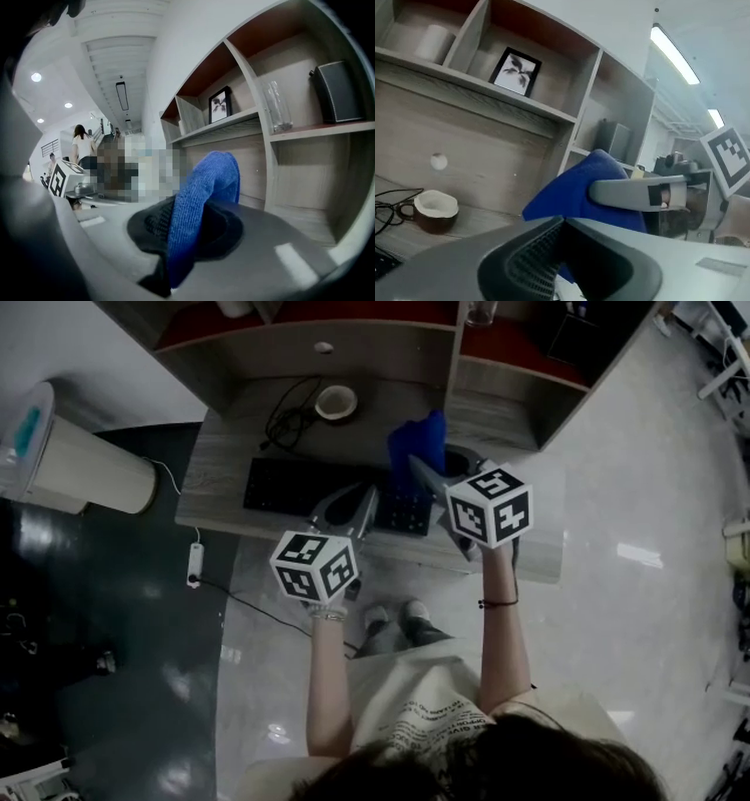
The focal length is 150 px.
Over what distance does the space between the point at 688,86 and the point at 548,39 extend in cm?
341.7

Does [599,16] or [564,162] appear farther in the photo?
[599,16]

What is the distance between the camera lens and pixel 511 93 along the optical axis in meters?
0.286

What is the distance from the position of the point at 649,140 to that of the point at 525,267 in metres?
5.083

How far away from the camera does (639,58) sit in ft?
1.980

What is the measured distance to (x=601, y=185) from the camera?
0.159 m

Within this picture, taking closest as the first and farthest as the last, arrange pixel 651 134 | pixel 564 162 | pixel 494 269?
pixel 494 269
pixel 564 162
pixel 651 134

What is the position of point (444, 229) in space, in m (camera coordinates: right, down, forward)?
(-0.253, 0.173, 0.258)

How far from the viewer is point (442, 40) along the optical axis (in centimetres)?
23.3

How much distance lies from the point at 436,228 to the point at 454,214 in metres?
0.050

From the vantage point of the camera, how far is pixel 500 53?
0.375 metres

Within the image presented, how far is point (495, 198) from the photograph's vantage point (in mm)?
443

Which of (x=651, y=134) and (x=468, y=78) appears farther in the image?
(x=651, y=134)

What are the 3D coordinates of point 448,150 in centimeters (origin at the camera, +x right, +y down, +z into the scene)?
(-32.3, 0.4, 36.9)

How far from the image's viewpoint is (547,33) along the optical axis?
346 millimetres

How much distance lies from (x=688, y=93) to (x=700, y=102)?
40.0 cm

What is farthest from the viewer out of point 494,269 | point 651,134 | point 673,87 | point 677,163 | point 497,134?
point 651,134

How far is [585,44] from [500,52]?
24.6 cm

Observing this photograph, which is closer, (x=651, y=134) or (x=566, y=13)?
(x=566, y=13)

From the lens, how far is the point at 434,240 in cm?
23.2

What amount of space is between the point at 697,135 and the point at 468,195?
622.7cm

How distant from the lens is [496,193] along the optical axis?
1.450 ft

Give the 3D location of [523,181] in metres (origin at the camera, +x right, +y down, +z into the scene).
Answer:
(-0.123, 0.098, 0.470)
